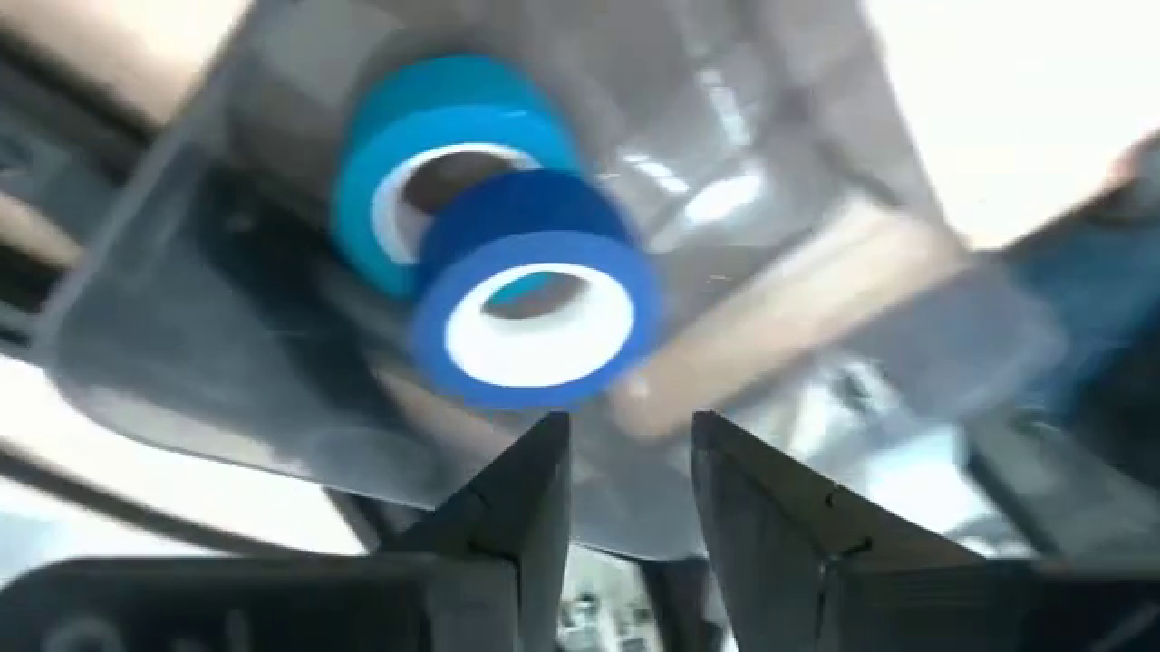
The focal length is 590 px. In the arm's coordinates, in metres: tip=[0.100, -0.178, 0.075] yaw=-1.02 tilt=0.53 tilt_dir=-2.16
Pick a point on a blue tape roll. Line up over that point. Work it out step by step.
Blue tape roll: at (533, 223)
Going straight down, the gripper lands at: (541, 167)
Gap right in the image ≈ -0.010 m
Gap up in the image ≈ 0.019 m (as if seen from straight overhead; perspective puts the point's pixel below the landing spot)
Image right, in the arm's axes = (cos(yaw), sin(yaw)) = (cos(-1.02), sin(-1.02)) = (0.523, -0.852)
Image up, in the arm's axes = (-sin(yaw), cos(yaw)) = (0.852, 0.523)
Move = gap right × image right + gap up × image up = -0.010 × (0.523, -0.852) + 0.019 × (0.852, 0.523) = (0.011, 0.018) m
Target = tip + move = (0.100, -0.178) + (0.011, 0.018) = (0.111, -0.160) m
Distance to move = √(0.011² + 0.018²) = 0.021 m
Lined up before moving (within 0.02 m)? 0.021 ≥ 0.02, so no
